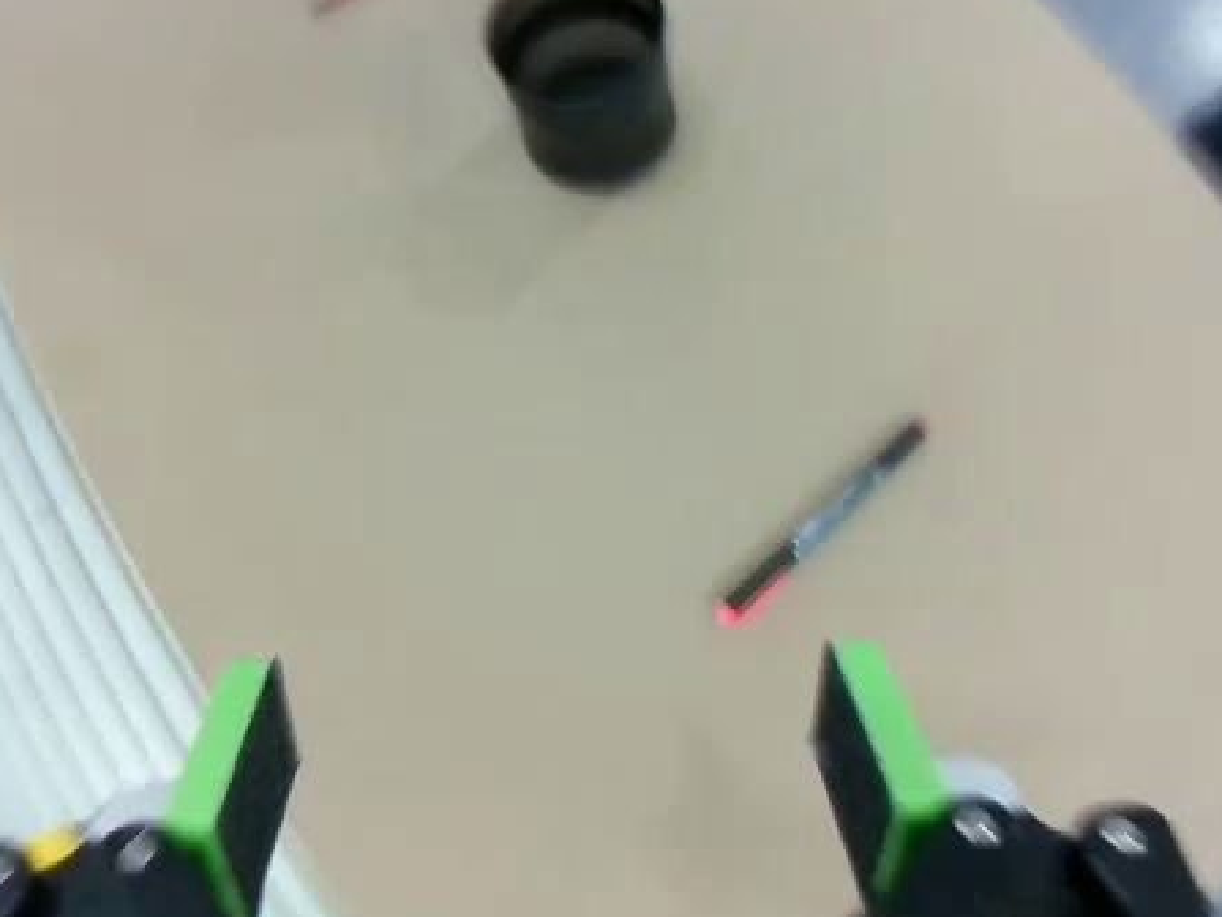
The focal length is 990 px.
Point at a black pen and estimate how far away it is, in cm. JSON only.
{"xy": [740, 601], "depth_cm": 44.4}
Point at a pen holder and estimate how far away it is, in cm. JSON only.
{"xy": [576, 25], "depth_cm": 47.7}
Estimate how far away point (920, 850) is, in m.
0.091
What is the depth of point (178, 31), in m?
0.587
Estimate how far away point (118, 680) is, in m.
0.642
